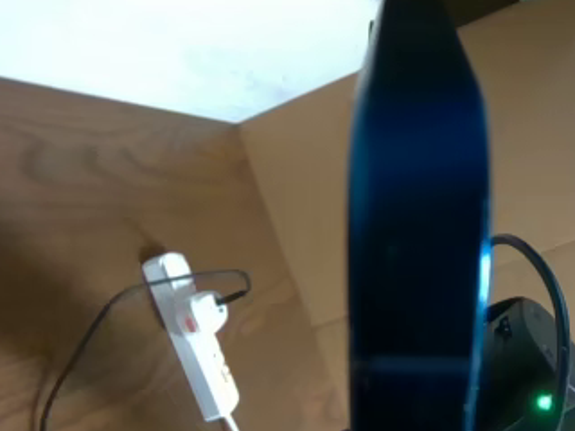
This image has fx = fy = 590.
Depth of the surface at (268, 230) from the viewer? Use m. Roughly is fine. -> 1.12 m
Depth of the surface at (191, 331) from the viewer? Use m. Roughly is fine. -> 0.70 m
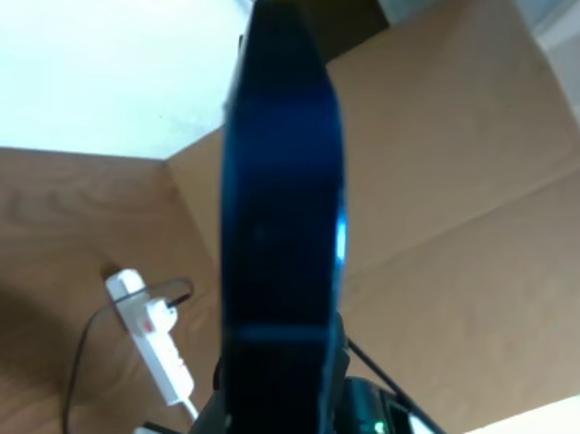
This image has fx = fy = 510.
Depth of the surface at (560, 116) from the viewer? Use m. Roughly is fine. -> 0.96 m
Depth of the surface at (491, 124) from the viewer? Use m. Roughly is fine. -> 0.99 m
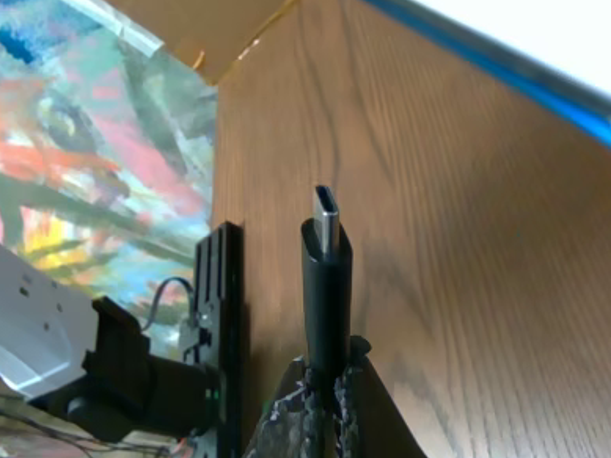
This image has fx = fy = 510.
Depth of the surface at (586, 419) from the viewer? Use m. Roughly is fine. -> 0.26 m
Depth of the surface at (193, 438) from the viewer? Use m. Roughly is fine. -> 0.45 m
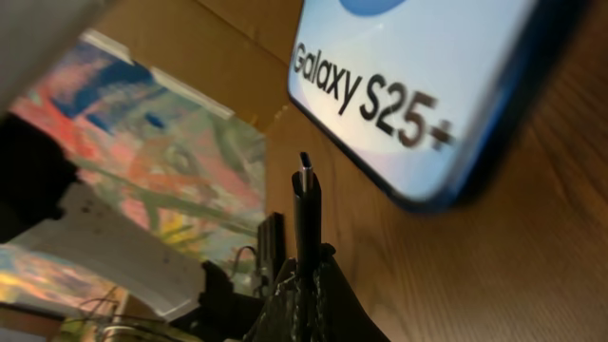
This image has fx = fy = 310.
Depth of the surface at (523, 157) from the viewer? Use m. Roughly is fine. -> 0.30 m
Depth of the surface at (237, 120) from the viewer? Use m. Roughly is fine. -> 0.91 m
